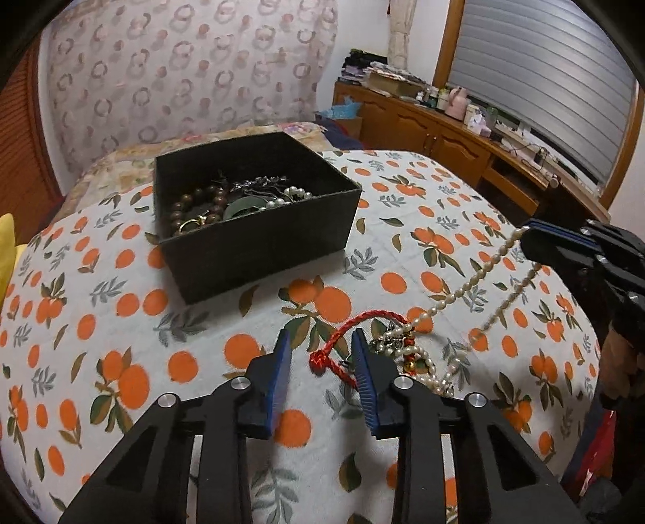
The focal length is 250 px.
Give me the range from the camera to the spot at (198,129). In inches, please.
Maybe 60.1 in.
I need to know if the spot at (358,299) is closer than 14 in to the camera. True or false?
true
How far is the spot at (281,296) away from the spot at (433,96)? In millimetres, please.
Looks like 1970 mm.
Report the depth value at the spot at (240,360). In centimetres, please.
The spot at (240,360) sits about 12.9 cm away.
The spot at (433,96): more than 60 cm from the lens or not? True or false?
true
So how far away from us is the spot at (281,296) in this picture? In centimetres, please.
It's 16.1 cm away.
